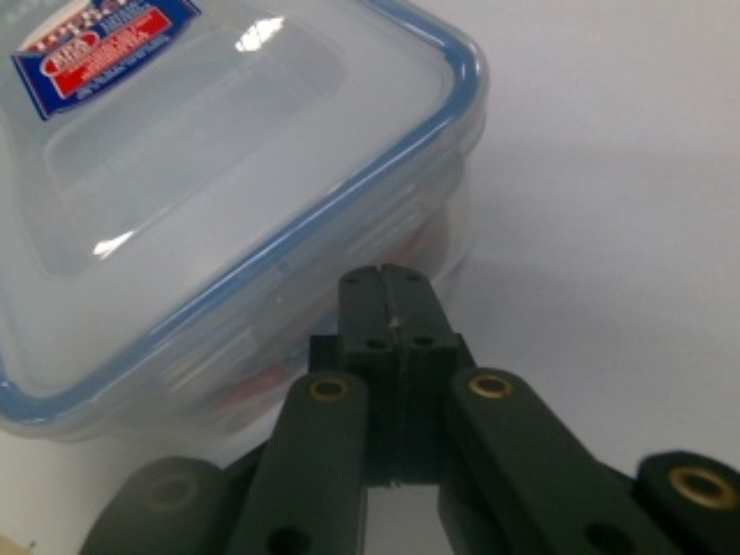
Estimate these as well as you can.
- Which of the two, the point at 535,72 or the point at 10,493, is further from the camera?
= point at 535,72
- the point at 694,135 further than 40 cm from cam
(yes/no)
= No
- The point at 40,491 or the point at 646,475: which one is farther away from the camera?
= point at 40,491
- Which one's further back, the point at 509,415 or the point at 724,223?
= point at 724,223
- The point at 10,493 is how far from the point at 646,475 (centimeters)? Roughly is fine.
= 18
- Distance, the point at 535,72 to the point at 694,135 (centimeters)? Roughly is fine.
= 6
